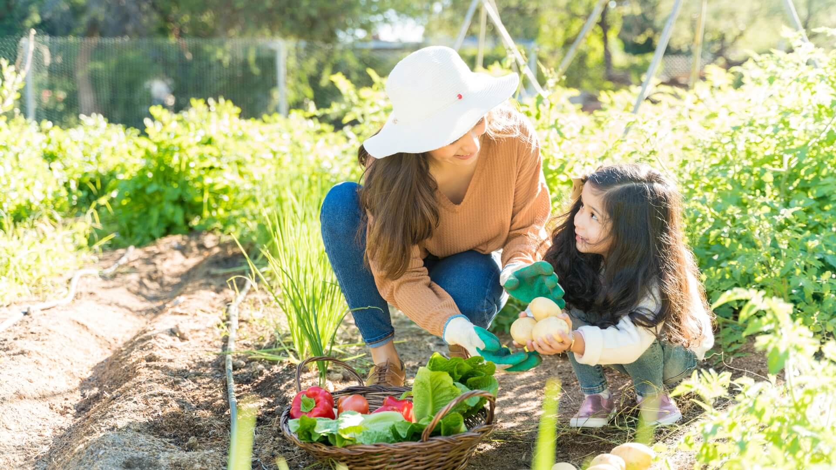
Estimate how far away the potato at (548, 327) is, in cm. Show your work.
Edges: (531, 333), (569, 326)
Real span ≈ 9.2 cm
Apparent span = √((569 − 531)² + (333 − 326)²) = 39 px
Focal length ≈ 700 px
Distance from the camera = focal length × real span ÷ apparent span = 700 × 9.2 ÷ 39 = 165.1 cm
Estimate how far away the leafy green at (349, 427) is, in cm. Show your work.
Edges: (292, 432), (410, 423)
Real span ≈ 27.3 cm
Apparent span = √((410 − 292)² + (432 − 423)²) = 118 px
Distance from the camera = focal length × real span ÷ apparent span = 700 × 27.3 ÷ 118 = 161.9 cm
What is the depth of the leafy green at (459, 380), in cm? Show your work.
Edges: (410, 391), (498, 391)
Real span ≈ 21.5 cm
Apparent span = 498 − 410 = 88 px
Distance from the camera = focal length × real span ÷ apparent span = 700 × 21.5 ÷ 88 = 171.0 cm
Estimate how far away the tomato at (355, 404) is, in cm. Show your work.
Edges: (337, 405), (368, 404)
Real span ≈ 8.2 cm
Apparent span = √((368 − 337)² + (405 − 404)²) = 31 px
Distance from the camera = focal length × real span ÷ apparent span = 700 × 8.2 ÷ 31 = 185.2 cm
